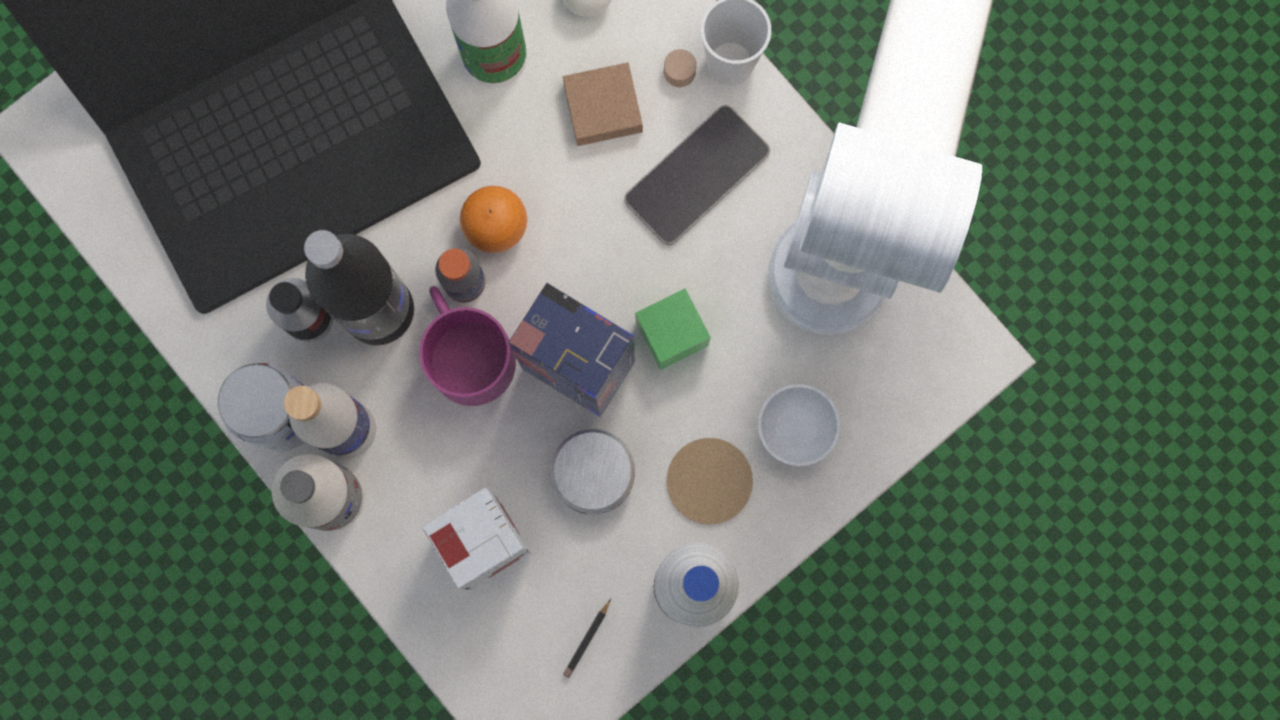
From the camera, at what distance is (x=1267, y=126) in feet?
8.472

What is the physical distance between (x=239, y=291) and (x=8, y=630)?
1.056 meters

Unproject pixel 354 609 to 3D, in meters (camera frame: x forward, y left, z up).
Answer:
(2.475, 0.430, -0.376)

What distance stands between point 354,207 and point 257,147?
0.400ft

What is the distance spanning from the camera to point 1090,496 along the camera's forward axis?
8.196 ft

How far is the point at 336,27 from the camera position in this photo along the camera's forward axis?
5.705ft

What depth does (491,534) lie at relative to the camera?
1.551m

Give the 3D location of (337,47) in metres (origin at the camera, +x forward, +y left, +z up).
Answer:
(1.736, 0.320, 0.330)

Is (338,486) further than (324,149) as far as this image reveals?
No

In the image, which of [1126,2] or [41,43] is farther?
[1126,2]

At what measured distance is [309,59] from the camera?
1.733 m

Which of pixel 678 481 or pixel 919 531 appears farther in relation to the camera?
pixel 919 531

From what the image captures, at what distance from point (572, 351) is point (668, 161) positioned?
0.298 m

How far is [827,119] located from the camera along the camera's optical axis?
2.586 metres

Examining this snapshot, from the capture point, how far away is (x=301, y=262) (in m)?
1.708

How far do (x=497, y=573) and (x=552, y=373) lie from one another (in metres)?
0.239

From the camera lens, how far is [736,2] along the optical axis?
1654 mm
